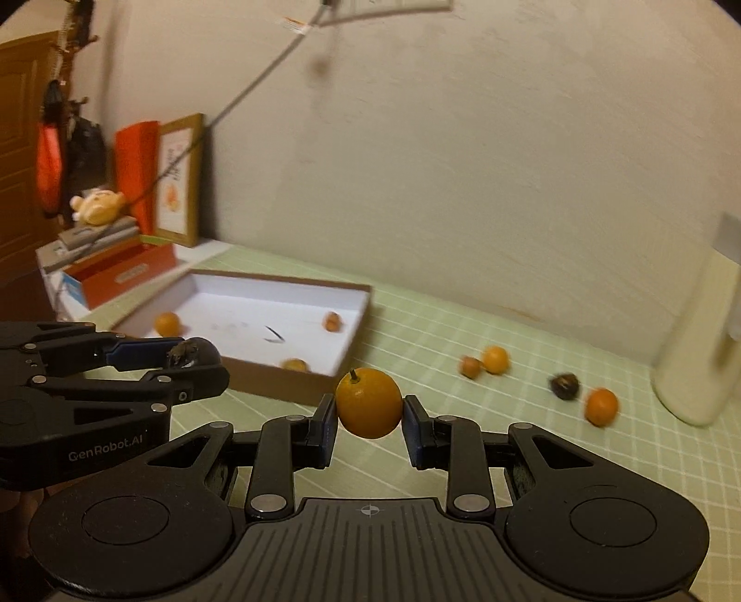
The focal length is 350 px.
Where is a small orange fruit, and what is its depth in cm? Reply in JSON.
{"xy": [369, 402], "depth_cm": 12.7}
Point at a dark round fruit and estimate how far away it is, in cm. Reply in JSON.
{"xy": [564, 385], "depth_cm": 35.3}
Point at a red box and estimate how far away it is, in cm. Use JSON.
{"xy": [106, 274], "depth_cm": 51.7}
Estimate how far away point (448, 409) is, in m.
0.353
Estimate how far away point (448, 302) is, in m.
0.559
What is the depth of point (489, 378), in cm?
39.6
